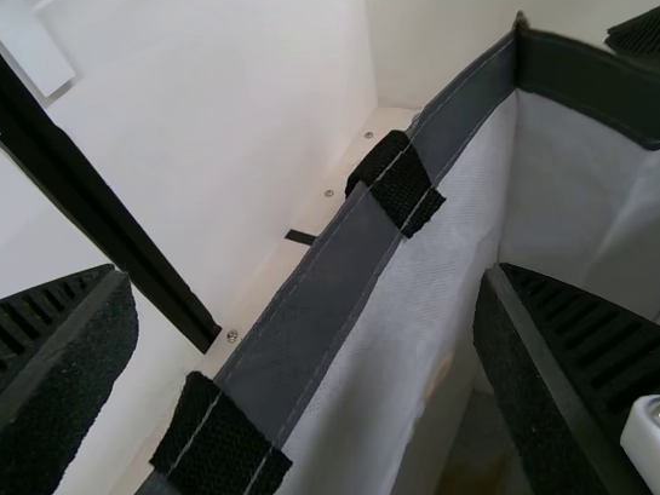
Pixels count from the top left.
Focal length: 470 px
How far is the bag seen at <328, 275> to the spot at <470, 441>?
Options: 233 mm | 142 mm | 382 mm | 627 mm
382 mm
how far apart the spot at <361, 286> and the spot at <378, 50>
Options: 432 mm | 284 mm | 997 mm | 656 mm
656 mm
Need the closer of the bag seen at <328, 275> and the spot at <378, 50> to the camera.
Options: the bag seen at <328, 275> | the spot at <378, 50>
the bag seen at <328, 275>
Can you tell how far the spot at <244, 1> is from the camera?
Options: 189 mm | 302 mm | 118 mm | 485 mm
485 mm
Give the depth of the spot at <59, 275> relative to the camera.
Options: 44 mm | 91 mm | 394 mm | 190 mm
394 mm
